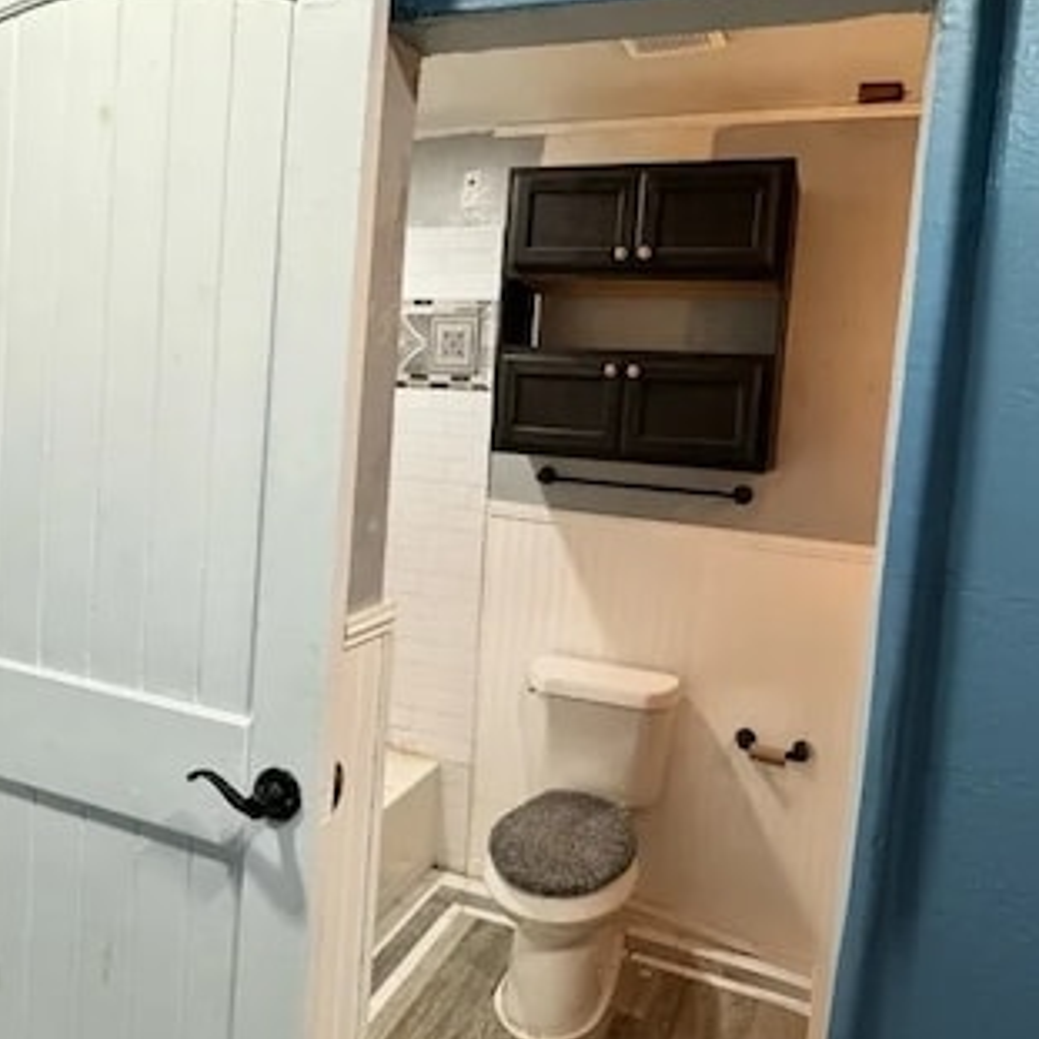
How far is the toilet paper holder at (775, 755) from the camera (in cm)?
226.4
